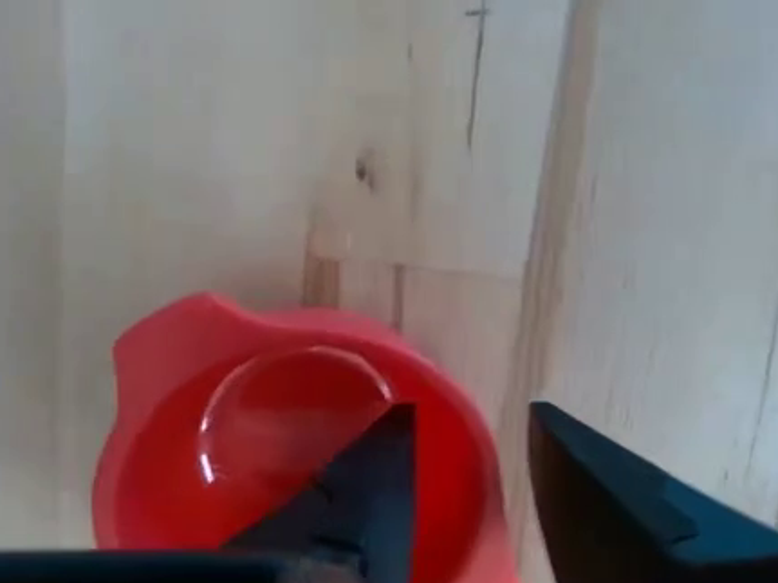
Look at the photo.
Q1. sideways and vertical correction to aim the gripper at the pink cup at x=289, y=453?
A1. Left by 3.6 cm and down by 0.5 cm.

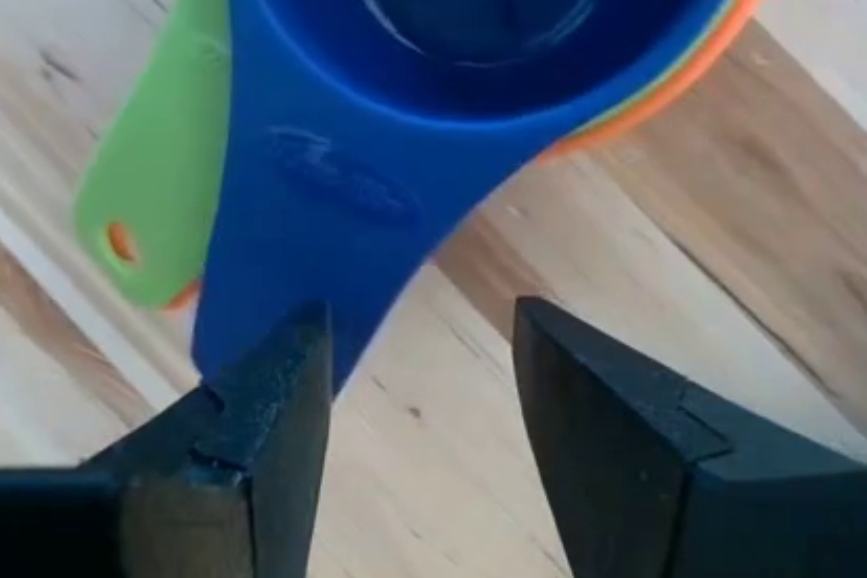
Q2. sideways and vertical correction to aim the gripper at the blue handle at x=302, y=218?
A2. Left by 2.1 cm and up by 1.5 cm.

